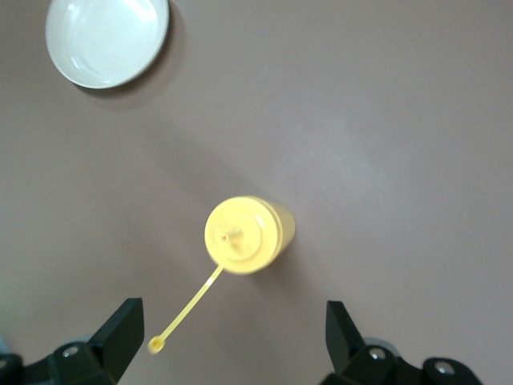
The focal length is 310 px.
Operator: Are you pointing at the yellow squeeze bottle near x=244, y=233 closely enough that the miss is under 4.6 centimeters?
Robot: yes
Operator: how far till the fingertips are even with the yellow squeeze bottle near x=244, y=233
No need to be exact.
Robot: Approximately 7 centimeters.
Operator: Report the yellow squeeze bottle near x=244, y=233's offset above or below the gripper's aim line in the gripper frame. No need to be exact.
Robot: 2 centimeters up.
